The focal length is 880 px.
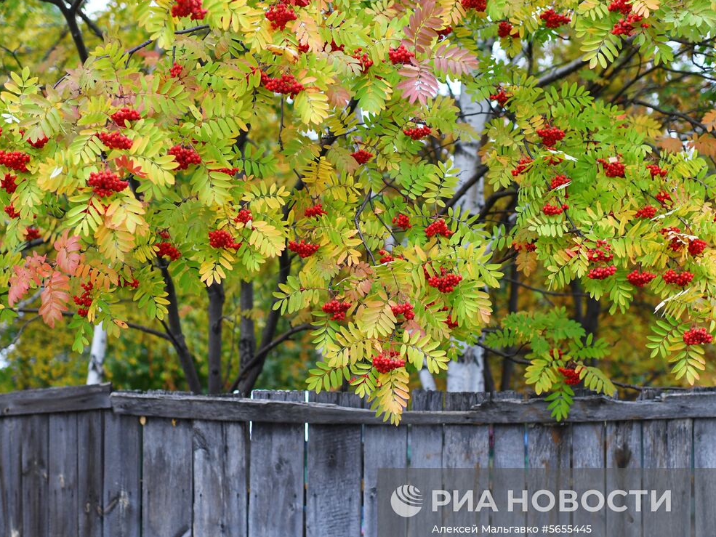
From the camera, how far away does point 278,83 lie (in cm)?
322

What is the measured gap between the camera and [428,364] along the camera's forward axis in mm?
3344

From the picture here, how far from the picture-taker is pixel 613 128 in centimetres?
390

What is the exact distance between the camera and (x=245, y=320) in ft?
18.9

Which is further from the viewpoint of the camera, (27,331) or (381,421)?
(27,331)

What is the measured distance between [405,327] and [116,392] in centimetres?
163

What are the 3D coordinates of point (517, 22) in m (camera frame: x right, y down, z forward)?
(0.71, -1.09, 3.94)

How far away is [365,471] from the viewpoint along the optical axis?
13.2 feet

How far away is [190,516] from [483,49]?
3.82m

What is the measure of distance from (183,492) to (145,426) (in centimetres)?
36

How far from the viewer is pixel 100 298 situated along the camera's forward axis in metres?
3.54

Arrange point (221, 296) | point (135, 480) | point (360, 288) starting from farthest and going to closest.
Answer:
1. point (221, 296)
2. point (135, 480)
3. point (360, 288)

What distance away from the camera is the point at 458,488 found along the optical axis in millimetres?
3988

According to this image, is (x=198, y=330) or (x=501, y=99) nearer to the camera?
(x=501, y=99)

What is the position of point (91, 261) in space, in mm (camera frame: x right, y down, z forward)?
(-1055, -25, 3531)

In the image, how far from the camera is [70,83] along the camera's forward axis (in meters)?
3.24

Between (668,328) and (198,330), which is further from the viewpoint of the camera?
(198,330)

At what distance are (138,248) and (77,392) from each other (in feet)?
3.72

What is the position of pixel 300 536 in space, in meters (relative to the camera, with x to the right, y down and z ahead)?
(-0.26, 1.22, 3.99)

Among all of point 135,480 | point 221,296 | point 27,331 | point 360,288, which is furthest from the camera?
point 27,331

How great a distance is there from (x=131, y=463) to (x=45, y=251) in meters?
1.76

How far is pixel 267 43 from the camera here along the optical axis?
300cm

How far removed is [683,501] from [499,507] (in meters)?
0.81
